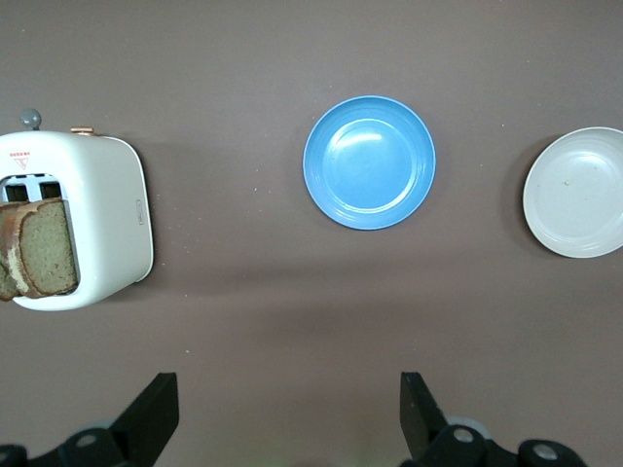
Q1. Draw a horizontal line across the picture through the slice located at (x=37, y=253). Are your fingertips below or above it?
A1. Below

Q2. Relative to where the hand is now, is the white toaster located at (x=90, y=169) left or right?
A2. Left

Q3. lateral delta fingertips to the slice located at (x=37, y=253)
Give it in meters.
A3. 0.294 m to the left

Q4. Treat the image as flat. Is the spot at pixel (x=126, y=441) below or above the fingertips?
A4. Below

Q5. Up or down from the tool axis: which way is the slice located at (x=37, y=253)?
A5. Up

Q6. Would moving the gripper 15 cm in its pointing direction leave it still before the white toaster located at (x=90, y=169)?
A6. Yes

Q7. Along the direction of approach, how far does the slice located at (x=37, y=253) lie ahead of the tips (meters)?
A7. About 0.248 m

